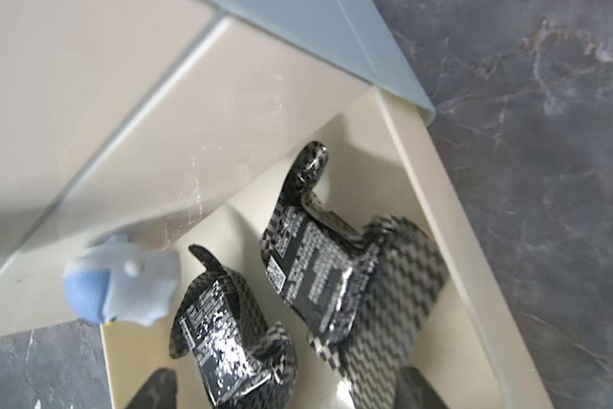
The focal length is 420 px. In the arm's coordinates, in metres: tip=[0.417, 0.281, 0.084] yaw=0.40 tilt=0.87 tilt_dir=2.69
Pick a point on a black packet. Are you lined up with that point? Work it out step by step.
Black packet: pixel (245, 356)
Where the gripper would land, going straight down: (393, 328)
Offset right in the image ≈ -0.063 m
Offset up in the image ≈ -0.019 m
Image right, in the arm's axes = (cos(yaw), sin(yaw)) = (cos(0.40), sin(0.40)) = (0.921, 0.389)
Image up, in the arm's axes = (-sin(yaw), cos(yaw)) = (-0.389, 0.921)
Move = offset right · image right + offset up · image up = -0.063 · (0.921, 0.389) + (-0.019) · (-0.389, 0.921) = (-0.051, -0.042) m
Target = tip + move = (0.417, 0.281) + (-0.051, -0.042) = (0.366, 0.239) m
Length of the move = √((-0.051)² + (-0.042)²) = 0.066 m
Lined up (within 0.02 m)? 0.066 ≥ 0.02, so no
